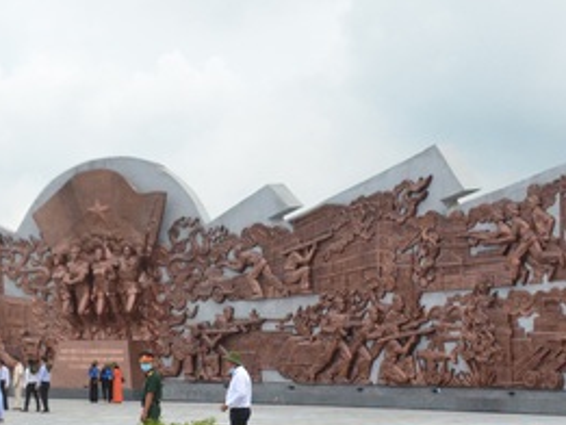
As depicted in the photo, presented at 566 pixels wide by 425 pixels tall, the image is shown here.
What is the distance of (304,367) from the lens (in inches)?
854

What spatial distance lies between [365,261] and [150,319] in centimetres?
708

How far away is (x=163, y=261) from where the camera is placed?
25.3 metres

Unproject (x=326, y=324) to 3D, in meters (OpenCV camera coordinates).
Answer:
(0.92, 2.40, 21.38)

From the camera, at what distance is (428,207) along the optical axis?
20147 millimetres

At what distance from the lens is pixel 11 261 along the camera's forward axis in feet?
90.2

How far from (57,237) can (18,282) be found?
6.03 feet

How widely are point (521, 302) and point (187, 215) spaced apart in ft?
31.9

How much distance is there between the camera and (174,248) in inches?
987

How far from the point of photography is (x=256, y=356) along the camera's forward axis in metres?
22.8

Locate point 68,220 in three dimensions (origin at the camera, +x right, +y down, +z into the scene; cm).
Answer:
(-572, 22, 2661)

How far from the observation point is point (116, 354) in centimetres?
2563

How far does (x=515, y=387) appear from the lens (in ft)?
59.6

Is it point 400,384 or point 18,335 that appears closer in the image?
point 400,384

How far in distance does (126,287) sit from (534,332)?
11353 millimetres

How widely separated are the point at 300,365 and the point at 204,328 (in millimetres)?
3100

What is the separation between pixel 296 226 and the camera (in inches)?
893

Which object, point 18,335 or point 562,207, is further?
point 18,335

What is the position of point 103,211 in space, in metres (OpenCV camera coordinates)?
(-4.67, -0.01, 25.95)

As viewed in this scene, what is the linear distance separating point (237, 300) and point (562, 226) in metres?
8.48
